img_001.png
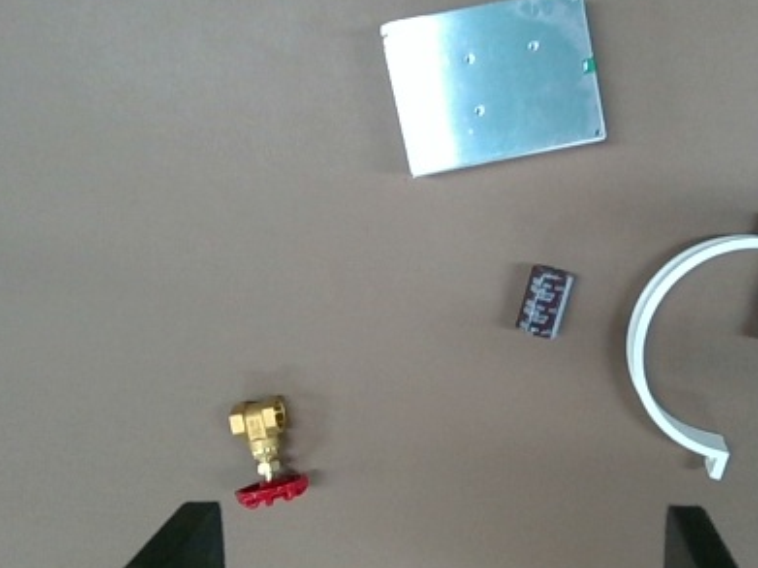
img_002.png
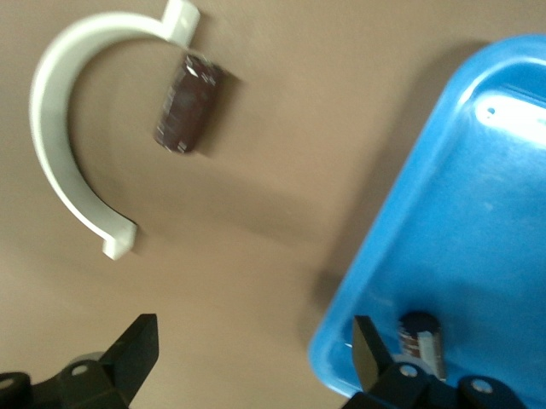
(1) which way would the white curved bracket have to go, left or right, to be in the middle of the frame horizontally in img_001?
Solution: left
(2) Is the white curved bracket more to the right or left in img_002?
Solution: left
